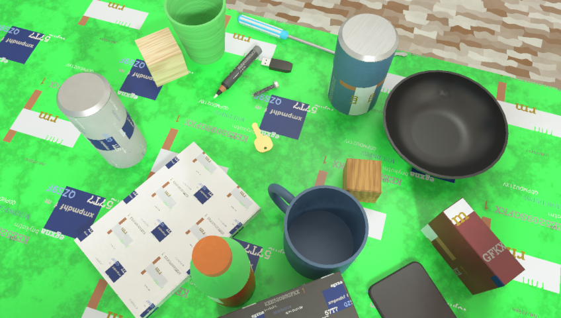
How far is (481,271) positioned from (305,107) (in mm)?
283

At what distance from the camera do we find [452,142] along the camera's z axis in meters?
0.538

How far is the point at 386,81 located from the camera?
0.580 metres

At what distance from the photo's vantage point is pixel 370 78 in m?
0.478

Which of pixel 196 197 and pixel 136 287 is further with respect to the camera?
pixel 196 197

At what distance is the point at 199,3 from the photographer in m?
0.564

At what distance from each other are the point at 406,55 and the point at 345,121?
139mm

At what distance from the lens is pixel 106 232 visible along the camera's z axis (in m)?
0.480

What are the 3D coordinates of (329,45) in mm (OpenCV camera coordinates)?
(69, -162, 605)

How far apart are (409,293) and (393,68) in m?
0.300

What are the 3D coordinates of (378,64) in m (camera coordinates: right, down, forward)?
(0.105, -0.101, 0.456)

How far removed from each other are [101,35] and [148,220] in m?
0.300

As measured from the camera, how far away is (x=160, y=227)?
48.2 centimetres

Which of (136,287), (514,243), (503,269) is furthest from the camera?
(514,243)

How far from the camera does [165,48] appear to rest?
54.6 cm

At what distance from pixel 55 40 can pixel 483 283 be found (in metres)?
0.631

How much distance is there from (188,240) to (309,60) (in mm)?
294

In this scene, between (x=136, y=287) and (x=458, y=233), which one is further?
(x=136, y=287)

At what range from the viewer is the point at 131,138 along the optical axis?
485 millimetres

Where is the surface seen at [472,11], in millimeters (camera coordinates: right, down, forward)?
(836, -640, 1848)

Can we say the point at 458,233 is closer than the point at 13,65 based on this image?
Yes

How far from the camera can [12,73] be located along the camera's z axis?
0.586 meters

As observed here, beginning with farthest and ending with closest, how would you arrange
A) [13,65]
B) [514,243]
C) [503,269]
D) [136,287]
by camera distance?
[13,65] → [514,243] → [136,287] → [503,269]
